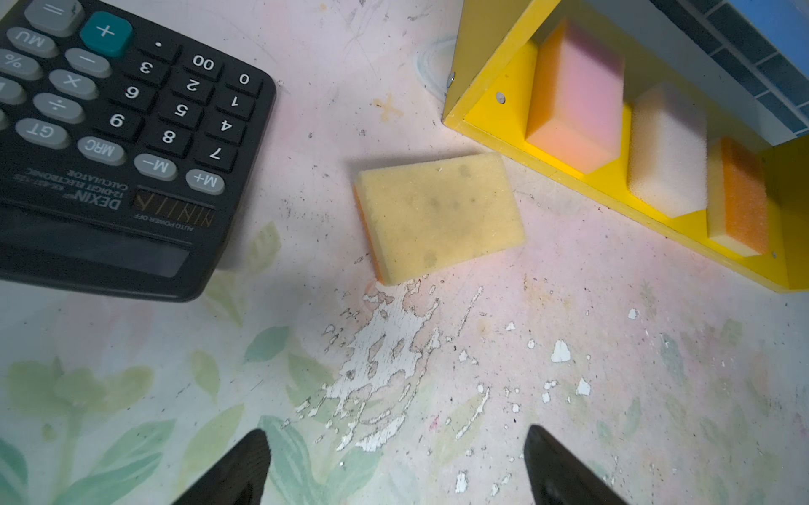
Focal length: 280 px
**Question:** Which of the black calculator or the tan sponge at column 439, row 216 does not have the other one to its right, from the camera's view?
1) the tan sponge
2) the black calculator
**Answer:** 1

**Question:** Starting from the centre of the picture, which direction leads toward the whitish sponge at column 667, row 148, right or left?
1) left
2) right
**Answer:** 2

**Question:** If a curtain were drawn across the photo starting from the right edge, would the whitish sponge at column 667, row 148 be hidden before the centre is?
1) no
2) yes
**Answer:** 2

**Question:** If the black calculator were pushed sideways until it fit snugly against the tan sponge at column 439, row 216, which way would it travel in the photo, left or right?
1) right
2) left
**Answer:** 1

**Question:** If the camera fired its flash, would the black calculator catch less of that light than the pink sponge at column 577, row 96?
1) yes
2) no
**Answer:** 2

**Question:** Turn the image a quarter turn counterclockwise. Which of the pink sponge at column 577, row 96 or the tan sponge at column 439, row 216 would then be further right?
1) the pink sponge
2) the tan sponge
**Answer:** 2

